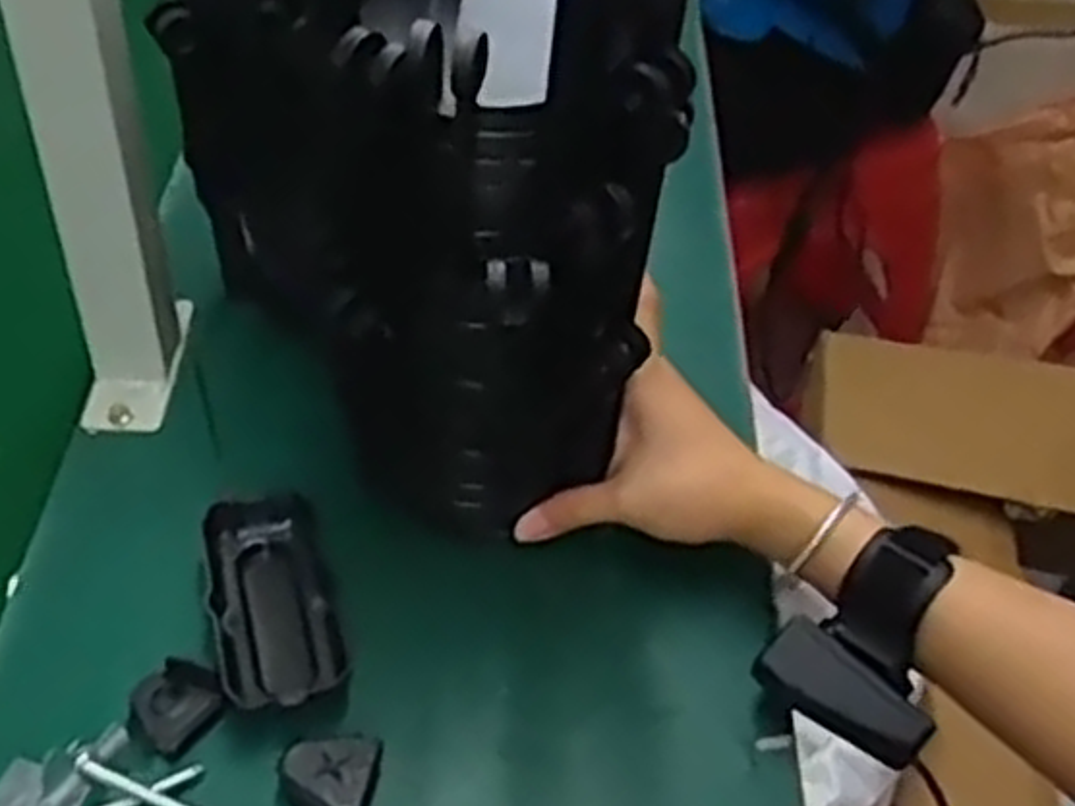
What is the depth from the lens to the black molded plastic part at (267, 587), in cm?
56.7
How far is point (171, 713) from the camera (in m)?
0.535
